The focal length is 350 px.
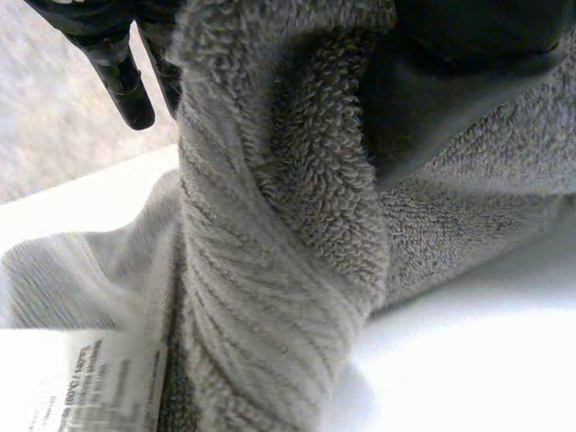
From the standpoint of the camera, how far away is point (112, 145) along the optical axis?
0.632m

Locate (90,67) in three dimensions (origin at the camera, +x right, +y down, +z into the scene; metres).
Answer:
(-0.329, -0.251, 0.581)

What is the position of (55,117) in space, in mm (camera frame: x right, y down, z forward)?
(-384, -167, 576)

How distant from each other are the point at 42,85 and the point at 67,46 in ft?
0.245

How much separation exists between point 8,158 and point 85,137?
0.116 m

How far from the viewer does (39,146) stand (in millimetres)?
575

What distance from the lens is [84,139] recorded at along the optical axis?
606mm

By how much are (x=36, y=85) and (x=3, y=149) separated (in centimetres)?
11.5

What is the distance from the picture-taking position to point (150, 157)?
64.4 cm

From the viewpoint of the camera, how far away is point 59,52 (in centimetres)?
55.5

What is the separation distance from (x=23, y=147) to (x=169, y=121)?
23.7 cm

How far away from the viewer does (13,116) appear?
548 millimetres

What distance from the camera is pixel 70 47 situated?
0.560m

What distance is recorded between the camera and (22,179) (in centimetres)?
57.6

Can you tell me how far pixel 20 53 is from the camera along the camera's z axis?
530 millimetres

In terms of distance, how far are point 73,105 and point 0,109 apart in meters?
0.097

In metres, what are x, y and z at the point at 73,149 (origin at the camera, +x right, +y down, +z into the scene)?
(-0.370, -0.119, 0.602)
